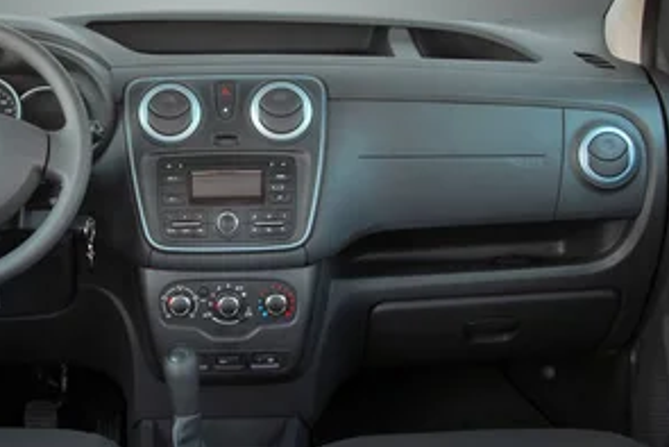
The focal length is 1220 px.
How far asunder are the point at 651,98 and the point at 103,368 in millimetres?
1280

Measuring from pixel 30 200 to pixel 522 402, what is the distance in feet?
4.52

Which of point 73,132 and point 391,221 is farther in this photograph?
point 391,221

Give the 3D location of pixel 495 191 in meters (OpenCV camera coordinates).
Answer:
(0.32, -0.06, 2.45)

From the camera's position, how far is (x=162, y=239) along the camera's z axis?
91.1 inches

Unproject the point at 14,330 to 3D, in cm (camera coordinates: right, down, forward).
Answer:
(-67, 22, 251)

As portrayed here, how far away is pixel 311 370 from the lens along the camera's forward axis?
252cm

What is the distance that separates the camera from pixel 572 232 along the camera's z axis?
2607 millimetres

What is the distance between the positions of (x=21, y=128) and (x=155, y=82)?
40cm

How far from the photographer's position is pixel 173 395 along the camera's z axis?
2.30 meters

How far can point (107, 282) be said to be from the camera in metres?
2.45

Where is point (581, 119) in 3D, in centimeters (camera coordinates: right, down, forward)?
(49, -21, 247)

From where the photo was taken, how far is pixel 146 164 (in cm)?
230

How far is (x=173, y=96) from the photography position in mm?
2308

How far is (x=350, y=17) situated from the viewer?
9.30 ft

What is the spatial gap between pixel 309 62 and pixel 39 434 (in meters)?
0.89

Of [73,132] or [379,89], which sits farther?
[379,89]

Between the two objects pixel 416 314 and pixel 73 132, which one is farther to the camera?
pixel 416 314

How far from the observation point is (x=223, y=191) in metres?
2.31

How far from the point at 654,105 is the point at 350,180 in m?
0.65

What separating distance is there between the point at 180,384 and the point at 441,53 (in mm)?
1030
